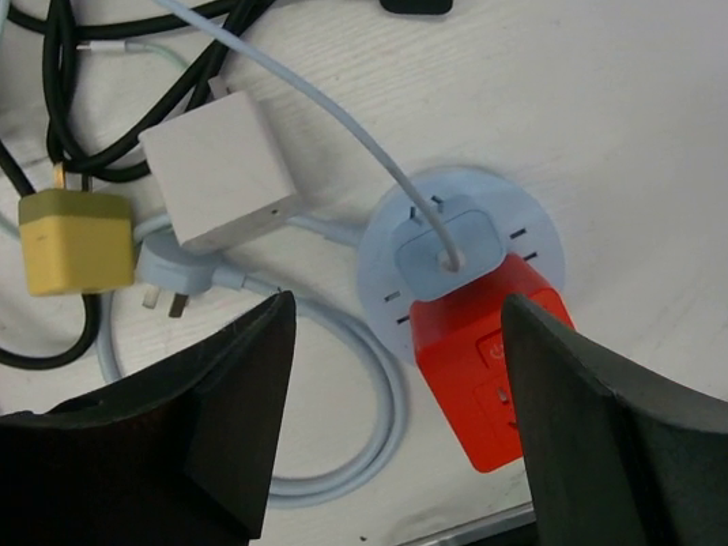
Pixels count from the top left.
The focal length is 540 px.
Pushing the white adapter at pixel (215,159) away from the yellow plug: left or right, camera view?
right
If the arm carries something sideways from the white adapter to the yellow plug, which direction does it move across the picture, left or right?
left
